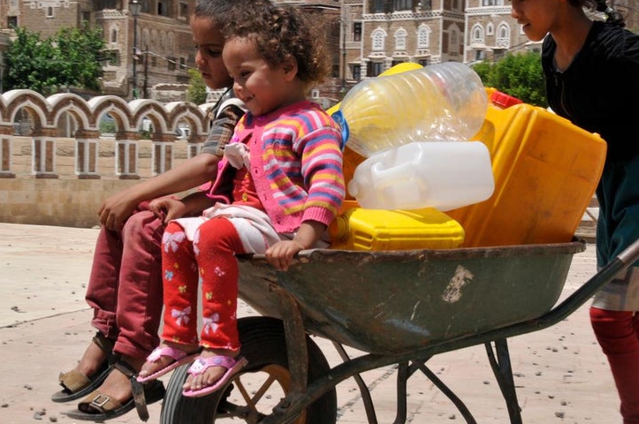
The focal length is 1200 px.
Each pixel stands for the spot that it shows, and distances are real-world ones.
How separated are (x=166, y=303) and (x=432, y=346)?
82 centimetres

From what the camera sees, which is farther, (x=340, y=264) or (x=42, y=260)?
(x=42, y=260)

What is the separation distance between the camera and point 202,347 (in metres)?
3.41

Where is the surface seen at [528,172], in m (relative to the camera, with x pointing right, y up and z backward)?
(0.66, 0.12, -3.81)

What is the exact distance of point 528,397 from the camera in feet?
19.6

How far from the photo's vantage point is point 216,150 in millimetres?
3890

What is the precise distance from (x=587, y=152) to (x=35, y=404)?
2.81 meters

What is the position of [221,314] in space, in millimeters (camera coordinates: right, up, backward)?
(-275, -286, -3362)

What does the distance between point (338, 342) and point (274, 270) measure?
23.0 inches

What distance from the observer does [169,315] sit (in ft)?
11.4

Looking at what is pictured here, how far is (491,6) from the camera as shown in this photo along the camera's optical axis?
3010 inches

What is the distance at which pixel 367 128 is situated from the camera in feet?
12.2

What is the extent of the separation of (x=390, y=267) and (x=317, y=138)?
0.43 metres

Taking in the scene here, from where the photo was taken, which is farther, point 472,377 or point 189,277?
point 472,377

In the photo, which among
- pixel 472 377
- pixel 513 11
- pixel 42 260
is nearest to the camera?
pixel 513 11

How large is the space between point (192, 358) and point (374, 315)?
0.54 metres

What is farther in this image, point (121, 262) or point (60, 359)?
point (60, 359)

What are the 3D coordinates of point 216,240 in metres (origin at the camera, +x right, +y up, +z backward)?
(-0.28, -0.08, -3.32)

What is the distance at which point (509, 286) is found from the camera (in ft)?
12.3

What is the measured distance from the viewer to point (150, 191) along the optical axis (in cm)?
380

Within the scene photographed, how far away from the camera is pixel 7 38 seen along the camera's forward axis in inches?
2740

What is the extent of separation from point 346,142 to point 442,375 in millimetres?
3026

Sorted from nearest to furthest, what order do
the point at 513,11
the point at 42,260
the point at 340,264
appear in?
1. the point at 340,264
2. the point at 513,11
3. the point at 42,260
